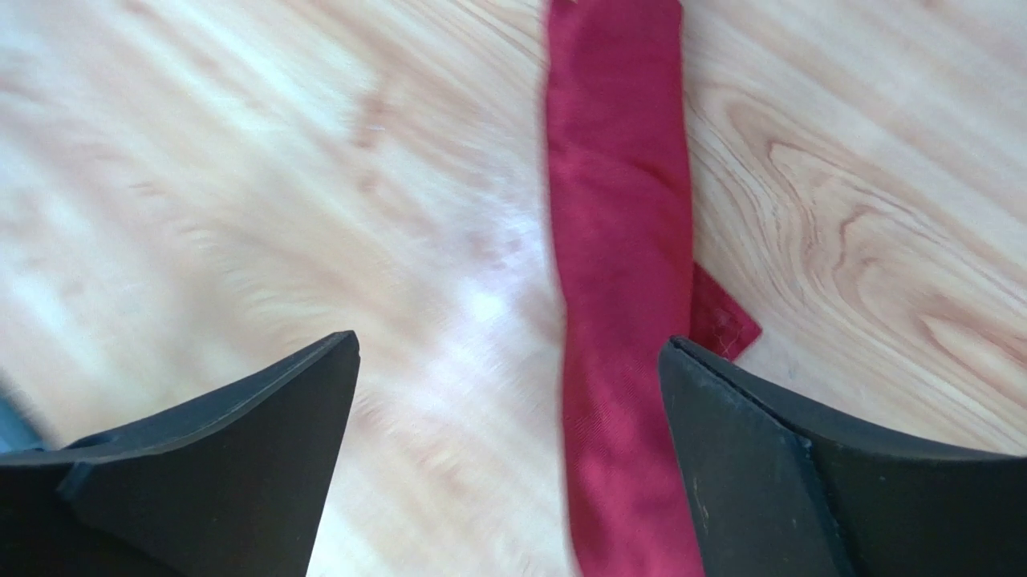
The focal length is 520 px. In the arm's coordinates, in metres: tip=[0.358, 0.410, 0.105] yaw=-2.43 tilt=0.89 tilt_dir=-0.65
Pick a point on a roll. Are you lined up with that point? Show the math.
Roll: pixel (614, 240)
Going straight down, the gripper lands at: (557, 321)
Offset right in the image ≈ 0.027 m
Offset up in the image ≈ 0.034 m
Image right, in the arm's axes = (cos(yaw), sin(yaw)) = (cos(-2.43), sin(-2.43)) = (-0.757, -0.653)
Image up, in the arm's axes = (-sin(yaw), cos(yaw)) = (0.653, -0.757)
Move = offset right × image right + offset up × image up = 0.027 × (-0.757, -0.653) + 0.034 × (0.653, -0.757) = (0.002, -0.043) m
New position = tip + move = (0.358, 0.410) + (0.002, -0.043) = (0.360, 0.367) m
Distance to move = √(0.002² + (-0.043)²) = 0.043 m
Lined up (within 0.02 m)? 0.043 ≥ 0.02, so no
